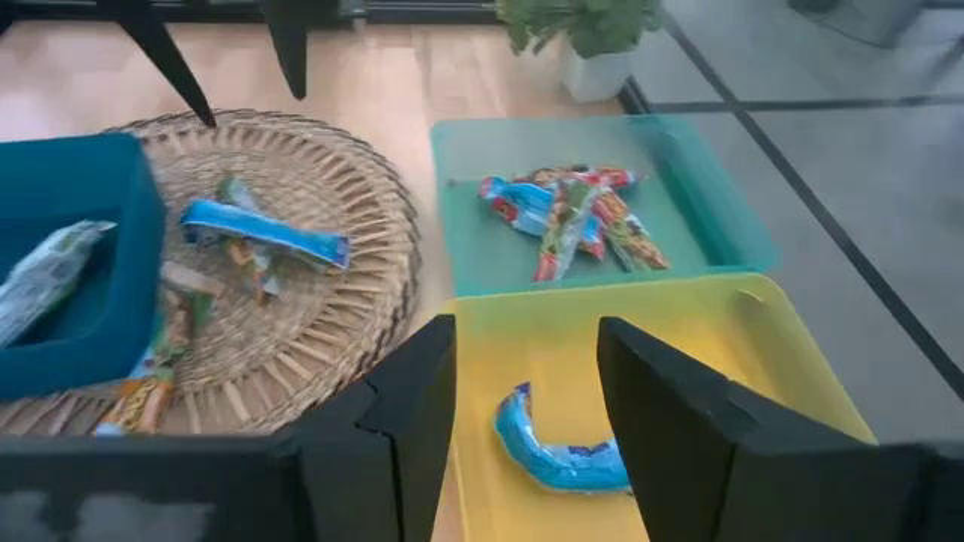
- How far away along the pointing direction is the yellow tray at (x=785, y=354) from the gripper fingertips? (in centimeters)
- 21.0 cm.
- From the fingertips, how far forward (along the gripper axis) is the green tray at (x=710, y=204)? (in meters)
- 0.345 m.
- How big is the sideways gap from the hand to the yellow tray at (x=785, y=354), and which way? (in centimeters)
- Right by 20.9 cm.
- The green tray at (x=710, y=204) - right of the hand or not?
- Yes.
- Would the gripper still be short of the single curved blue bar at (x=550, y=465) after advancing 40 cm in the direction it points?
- No.
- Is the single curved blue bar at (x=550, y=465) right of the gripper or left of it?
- Right.
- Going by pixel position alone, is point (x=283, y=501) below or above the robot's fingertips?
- Below.
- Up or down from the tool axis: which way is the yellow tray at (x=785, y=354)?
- Down.
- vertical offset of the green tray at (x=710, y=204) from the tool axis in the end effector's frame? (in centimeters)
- Down by 4.5 cm.
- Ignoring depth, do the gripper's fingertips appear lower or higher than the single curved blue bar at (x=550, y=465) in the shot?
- Higher.
